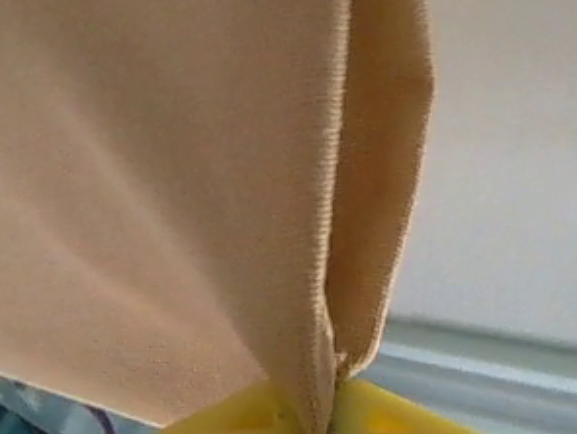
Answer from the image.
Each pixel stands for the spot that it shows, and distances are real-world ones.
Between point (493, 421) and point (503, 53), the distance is 19.3 centimetres.
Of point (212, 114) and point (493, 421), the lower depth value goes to point (212, 114).
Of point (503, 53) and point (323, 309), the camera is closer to point (323, 309).
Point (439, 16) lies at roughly 13.0 centimetres from the camera.
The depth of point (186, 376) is 14.6 centimetres.
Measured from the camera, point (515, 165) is 15.7 centimetres away.
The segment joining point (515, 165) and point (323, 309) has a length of 8.0 centimetres.
